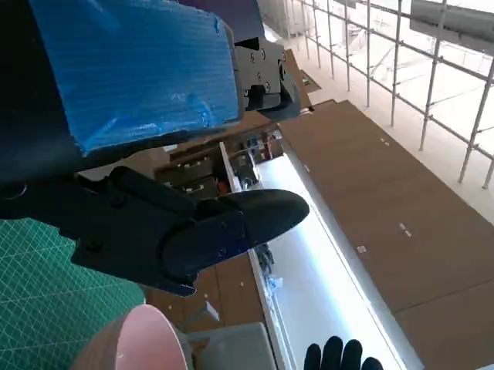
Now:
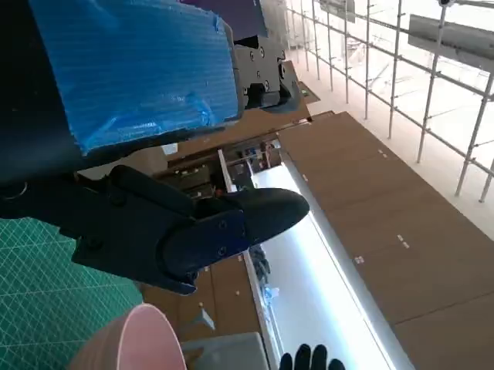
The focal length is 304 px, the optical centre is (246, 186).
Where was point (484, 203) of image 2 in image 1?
[487, 190]
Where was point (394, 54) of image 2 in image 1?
[396, 40]
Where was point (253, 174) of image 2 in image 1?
[255, 165]
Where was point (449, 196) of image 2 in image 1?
[452, 183]
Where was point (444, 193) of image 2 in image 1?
[446, 181]
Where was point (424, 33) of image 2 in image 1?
[425, 18]
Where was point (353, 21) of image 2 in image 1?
[353, 6]
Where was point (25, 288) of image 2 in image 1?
[28, 293]
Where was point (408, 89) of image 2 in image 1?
[410, 75]
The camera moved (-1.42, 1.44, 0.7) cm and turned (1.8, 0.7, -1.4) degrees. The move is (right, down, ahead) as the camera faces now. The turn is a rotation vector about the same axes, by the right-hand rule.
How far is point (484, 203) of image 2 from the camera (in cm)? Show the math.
Same point in image 1: (487, 190)
Lens distortion: small
Corrected for the turn = (487, 190) rotated by (-1.8, -0.7, 1.4) degrees = (481, 205)
Shift in x = 481 - 484 = -3 px, too small to triangulate
Depth by eye ≈ 251.8 cm
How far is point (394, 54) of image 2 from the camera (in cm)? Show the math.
Same point in image 1: (396, 40)
Lens distortion: small
Corrected for the turn = (396, 40) rotated by (-1.8, -0.7, 1.4) degrees = (393, 56)
Shift in y = 56 - 54 = 2 px, too small to triangulate
Depth by eye ≈ 312.0 cm
